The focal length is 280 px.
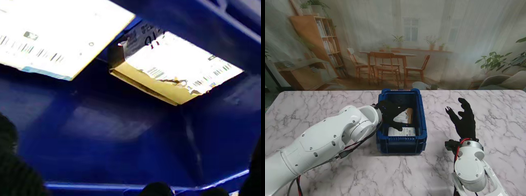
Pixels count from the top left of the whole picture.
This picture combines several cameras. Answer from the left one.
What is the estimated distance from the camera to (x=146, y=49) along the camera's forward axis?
0.24m

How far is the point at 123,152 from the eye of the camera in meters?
0.26

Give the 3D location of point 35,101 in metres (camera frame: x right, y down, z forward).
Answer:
(-0.072, 0.003, 0.232)

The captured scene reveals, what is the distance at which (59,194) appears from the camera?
21.6cm

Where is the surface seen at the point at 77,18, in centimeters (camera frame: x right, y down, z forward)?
(-3.3, -5.1, 18.5)

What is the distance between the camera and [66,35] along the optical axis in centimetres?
19.5

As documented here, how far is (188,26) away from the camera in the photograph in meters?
0.06

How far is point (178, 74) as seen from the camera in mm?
267

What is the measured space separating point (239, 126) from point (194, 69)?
0.252 feet

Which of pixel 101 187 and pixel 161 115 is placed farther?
pixel 161 115

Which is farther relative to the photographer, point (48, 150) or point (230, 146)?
point (230, 146)

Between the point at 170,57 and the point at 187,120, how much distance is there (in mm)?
106

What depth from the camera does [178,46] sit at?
0.768 feet

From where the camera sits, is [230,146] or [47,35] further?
[230,146]

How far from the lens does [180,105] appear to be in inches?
13.19

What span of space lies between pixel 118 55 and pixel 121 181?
0.11m

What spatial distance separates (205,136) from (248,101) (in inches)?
2.48

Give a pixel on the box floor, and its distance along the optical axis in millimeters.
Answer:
(106, 134), 256 millimeters
